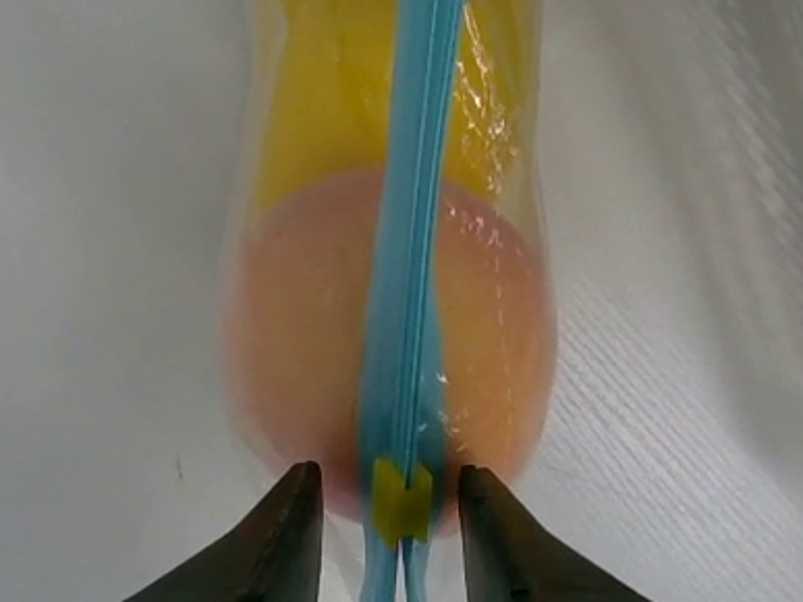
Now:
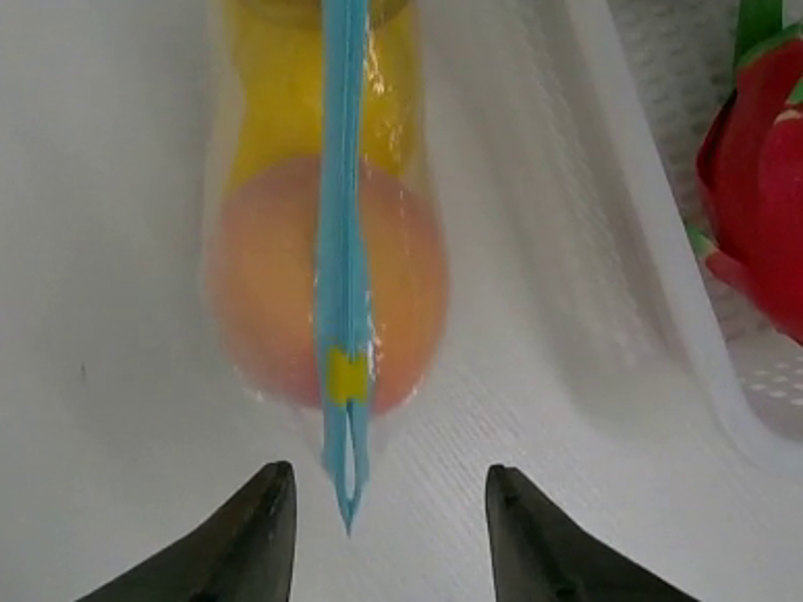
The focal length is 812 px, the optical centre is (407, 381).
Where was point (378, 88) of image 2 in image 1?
moved
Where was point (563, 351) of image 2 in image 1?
[762, 419]
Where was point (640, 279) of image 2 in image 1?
out of view
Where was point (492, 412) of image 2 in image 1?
[672, 497]
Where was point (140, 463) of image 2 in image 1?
hidden
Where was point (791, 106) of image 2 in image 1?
out of view
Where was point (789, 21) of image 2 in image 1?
out of view
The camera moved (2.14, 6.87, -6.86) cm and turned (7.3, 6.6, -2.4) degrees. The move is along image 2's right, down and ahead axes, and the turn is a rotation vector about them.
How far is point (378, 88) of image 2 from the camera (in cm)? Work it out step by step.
Same point in image 1: it moved, so can't triangulate
Estimated depth ~ 21.3 cm
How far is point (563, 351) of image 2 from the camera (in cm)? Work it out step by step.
Same point in image 1: (762, 419)
Lens distortion: small
Corrected for the turn = (762, 419) rotated by (-7.3, -6.6, 2.4) degrees = (656, 533)
Disparity in y = 533 - 351 = 182 px
Pixels from centre = 533 - 381 = 152 px
Depth = (focal length * move down - pixels from centre * move ahead) / disparity = (812 * 6.87 - 152 * (-6.86)) / 182 = (5578.44 - (-1042.72)) / 182 = 6621.16 / 182 = 36.4 cm
